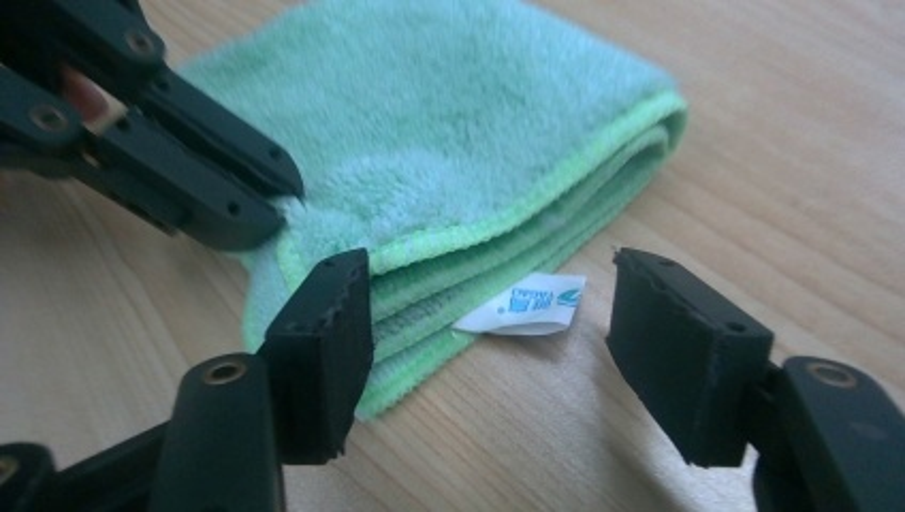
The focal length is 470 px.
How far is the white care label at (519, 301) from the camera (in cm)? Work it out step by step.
Actual span ≈ 1.4 cm
Edge pixels: (519, 282), (519, 333)
Apparent span = 333 − 282 = 51 px
Depth = focal length × actual span ÷ apparent span = 470 × 1.4 ÷ 51 = 12.9 cm
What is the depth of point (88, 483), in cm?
5.5
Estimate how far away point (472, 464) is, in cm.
10.9
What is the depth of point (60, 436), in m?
0.127
